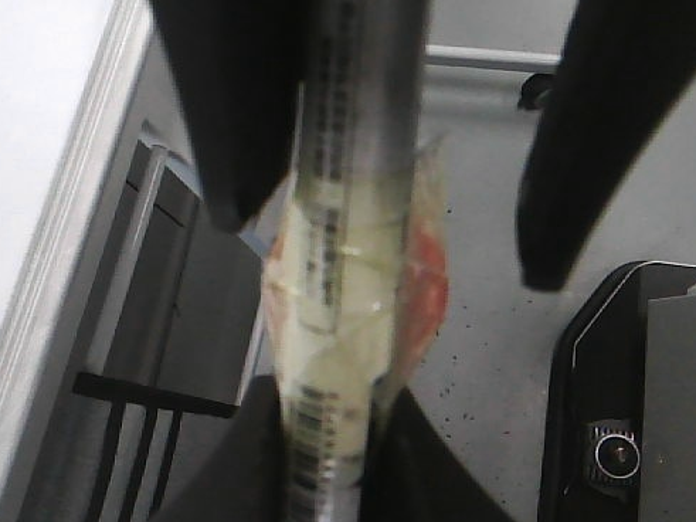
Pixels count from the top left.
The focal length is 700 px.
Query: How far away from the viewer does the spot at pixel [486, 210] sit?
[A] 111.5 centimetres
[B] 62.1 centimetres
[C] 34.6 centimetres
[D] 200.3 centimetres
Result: A
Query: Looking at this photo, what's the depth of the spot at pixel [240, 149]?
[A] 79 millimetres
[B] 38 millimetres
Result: A
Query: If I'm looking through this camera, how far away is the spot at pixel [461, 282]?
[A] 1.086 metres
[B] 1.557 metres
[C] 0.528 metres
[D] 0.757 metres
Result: A
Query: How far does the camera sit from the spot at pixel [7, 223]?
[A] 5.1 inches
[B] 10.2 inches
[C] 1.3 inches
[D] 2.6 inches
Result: B
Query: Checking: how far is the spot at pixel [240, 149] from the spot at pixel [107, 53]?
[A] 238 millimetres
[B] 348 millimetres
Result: A
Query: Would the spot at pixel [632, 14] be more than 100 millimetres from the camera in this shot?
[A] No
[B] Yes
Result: A
